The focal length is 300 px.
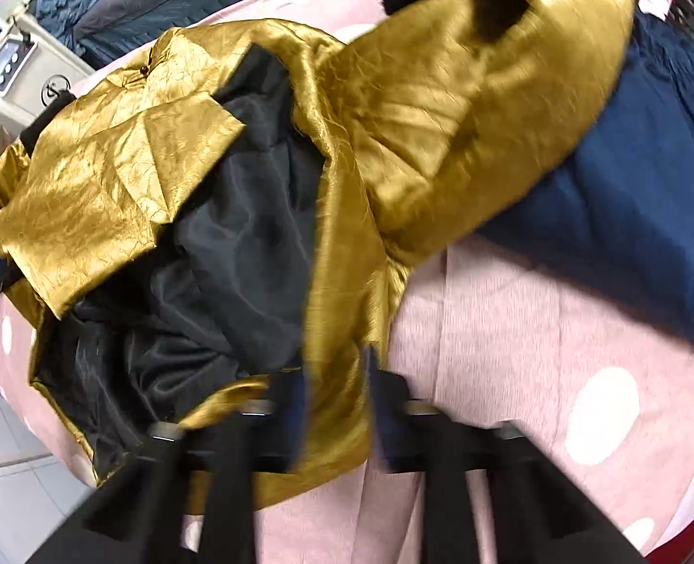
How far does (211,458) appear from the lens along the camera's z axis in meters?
0.060

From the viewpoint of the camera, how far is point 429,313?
0.535ft

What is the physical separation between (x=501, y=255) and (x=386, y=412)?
0.400ft

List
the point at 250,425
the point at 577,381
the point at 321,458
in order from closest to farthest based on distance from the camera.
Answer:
the point at 250,425 < the point at 321,458 < the point at 577,381

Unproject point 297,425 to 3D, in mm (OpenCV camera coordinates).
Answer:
(-14, 40, 76)

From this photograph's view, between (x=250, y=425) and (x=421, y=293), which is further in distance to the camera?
(x=421, y=293)

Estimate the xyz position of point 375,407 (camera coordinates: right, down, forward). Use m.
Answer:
(0.009, 0.037, 0.083)

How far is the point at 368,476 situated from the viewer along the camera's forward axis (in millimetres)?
155

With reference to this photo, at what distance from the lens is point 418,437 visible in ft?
0.231

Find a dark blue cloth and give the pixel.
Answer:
[630, 201]

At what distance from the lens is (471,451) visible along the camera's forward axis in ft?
0.208

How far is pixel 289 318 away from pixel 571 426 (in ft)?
0.599

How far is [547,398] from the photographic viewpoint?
13.9 centimetres

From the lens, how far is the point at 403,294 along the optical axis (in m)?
0.167

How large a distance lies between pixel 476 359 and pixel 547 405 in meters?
0.059

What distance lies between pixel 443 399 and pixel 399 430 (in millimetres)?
94

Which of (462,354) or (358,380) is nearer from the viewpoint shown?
(358,380)

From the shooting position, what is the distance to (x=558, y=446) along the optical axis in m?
0.131
